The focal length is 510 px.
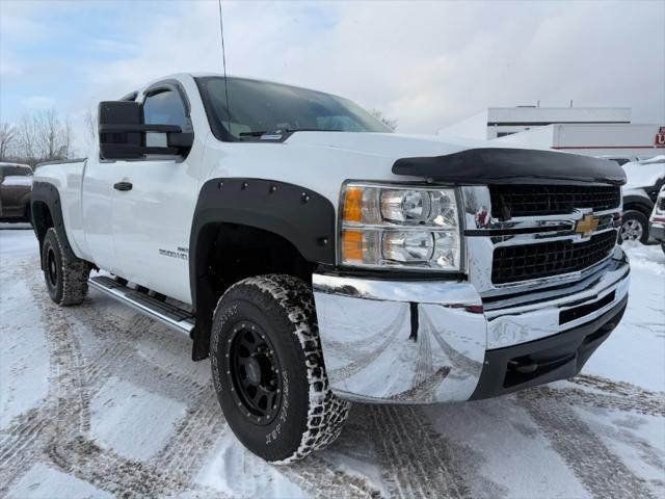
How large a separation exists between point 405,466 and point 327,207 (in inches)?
48.4

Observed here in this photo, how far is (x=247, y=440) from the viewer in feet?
7.50

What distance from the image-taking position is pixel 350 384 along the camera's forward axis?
1.88 meters

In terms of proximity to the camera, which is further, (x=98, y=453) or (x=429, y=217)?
(x=98, y=453)

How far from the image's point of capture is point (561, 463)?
7.50 ft

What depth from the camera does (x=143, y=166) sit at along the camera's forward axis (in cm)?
309

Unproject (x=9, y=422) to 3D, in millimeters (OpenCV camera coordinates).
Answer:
(-1673, 897, 2650)

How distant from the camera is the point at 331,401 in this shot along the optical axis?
6.65 ft

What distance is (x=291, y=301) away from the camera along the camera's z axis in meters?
2.07

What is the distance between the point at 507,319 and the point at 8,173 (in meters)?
13.7

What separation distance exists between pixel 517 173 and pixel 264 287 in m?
1.10

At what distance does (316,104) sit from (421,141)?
1559 mm

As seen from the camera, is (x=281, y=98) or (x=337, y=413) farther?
(x=281, y=98)

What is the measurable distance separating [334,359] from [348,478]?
62cm

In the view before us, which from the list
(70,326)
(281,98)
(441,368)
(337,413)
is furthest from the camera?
(70,326)

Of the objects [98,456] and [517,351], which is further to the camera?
[98,456]

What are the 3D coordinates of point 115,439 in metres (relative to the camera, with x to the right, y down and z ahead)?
(-1.05, 0.92, 2.48)

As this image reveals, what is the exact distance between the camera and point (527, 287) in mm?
1997

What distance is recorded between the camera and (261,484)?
2.10m

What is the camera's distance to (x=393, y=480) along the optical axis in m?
2.14

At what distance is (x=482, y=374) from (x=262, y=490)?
3.32 ft

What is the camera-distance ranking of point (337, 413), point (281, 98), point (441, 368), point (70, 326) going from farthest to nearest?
1. point (70, 326)
2. point (281, 98)
3. point (337, 413)
4. point (441, 368)

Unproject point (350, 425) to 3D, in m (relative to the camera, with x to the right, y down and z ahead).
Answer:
(0.09, 0.91, 2.63)
